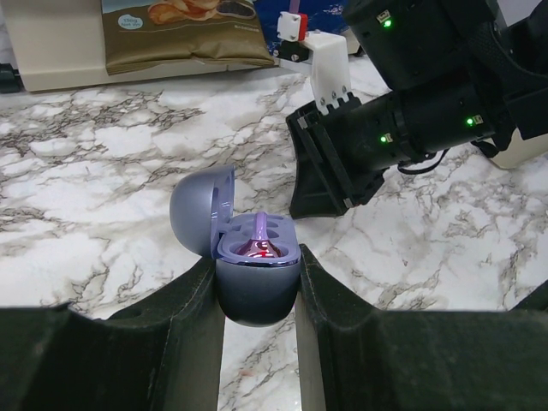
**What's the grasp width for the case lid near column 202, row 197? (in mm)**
Something like 26mm.

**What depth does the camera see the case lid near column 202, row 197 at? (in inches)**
It's 4.9in away.

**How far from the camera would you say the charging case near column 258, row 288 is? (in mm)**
Close to 94mm.

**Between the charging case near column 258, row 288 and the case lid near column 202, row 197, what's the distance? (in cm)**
The distance is about 4.6cm.

